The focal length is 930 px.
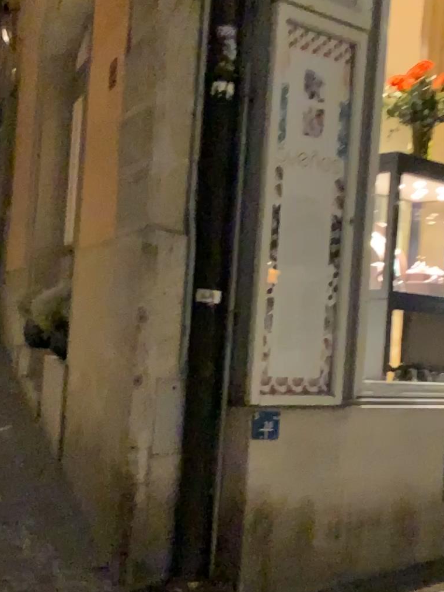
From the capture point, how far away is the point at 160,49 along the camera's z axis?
3.89 meters

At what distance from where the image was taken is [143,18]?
159 inches

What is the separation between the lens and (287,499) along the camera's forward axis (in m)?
3.80

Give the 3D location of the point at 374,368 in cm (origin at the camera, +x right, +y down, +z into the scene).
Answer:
(74, 35, 450)

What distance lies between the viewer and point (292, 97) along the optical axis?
152 inches

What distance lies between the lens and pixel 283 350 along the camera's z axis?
151 inches

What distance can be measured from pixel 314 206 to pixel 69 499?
189 cm

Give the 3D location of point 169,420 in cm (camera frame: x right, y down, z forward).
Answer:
(-21, 50, 372)

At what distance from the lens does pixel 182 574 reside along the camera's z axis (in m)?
3.70

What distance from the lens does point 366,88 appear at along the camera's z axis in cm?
400

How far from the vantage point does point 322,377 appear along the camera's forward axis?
3983mm

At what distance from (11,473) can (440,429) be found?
2.19 meters

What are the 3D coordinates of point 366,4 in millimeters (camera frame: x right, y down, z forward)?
(617, -1241, 4004)

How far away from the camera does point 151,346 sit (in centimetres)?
371
